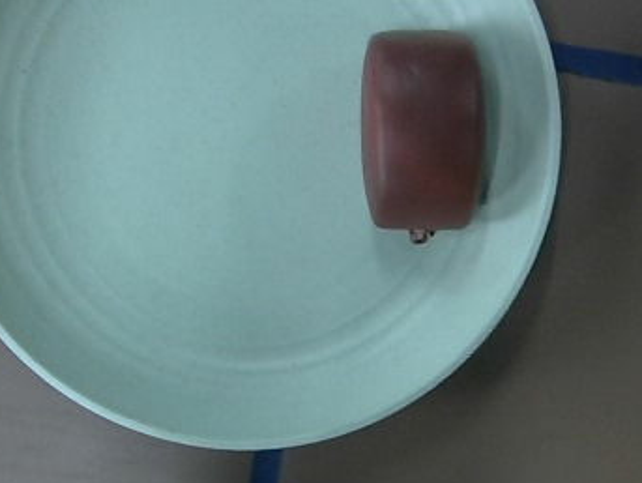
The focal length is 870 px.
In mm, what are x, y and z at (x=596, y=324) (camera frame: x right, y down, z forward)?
(96, 29, 298)

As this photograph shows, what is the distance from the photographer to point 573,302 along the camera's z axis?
29.8 centimetres

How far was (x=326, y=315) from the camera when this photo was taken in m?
0.29

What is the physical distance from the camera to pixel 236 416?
0.911ft

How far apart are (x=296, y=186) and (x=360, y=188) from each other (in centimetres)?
2.2

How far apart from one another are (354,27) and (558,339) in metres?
0.13

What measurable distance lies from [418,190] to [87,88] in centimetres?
11.8

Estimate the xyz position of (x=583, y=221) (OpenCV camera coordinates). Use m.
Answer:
(0.091, -0.007, 0.299)

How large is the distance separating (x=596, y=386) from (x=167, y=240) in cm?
15.6

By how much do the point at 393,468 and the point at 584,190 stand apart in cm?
11.7

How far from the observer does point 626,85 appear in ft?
0.98

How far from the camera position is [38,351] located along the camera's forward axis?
277 millimetres

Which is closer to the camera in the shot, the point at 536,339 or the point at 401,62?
the point at 401,62

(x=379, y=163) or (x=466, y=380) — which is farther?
(x=466, y=380)

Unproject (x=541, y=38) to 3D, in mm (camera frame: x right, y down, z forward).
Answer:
(69, -63, 274)

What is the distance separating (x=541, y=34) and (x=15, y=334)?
0.19 meters

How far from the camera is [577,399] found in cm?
29.7

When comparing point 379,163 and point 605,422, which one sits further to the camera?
point 605,422

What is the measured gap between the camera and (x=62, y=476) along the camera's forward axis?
0.979 feet

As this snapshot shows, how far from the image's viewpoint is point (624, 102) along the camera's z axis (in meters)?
0.30

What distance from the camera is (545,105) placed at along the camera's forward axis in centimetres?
27.5
